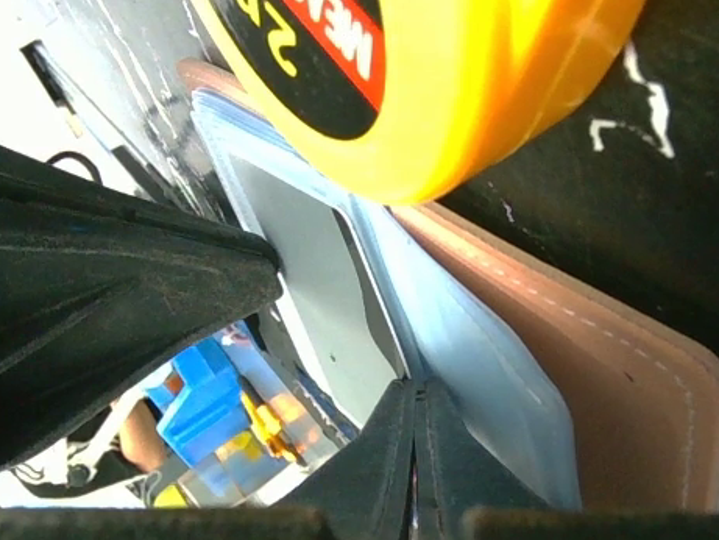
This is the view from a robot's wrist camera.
[INFO] the spot at (301, 52) z distance from camera: 6.3 cm
[INFO] depth of the spot at (435, 297): 11.8 cm
[INFO] farther one between the spot at (39, 256) and the spot at (531, 337): the spot at (39, 256)
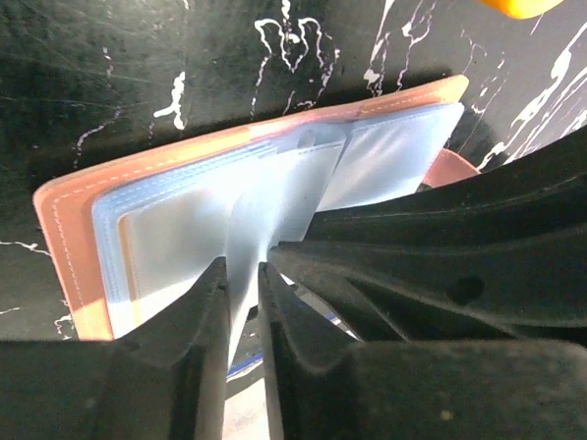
[INFO] the spot at (79, 286) z distance from camera: 11.9 cm
[INFO] depth of the spot at (572, 305): 8.6 cm
[INFO] farther one between the spot at (442, 101) and the spot at (391, 48): the spot at (442, 101)
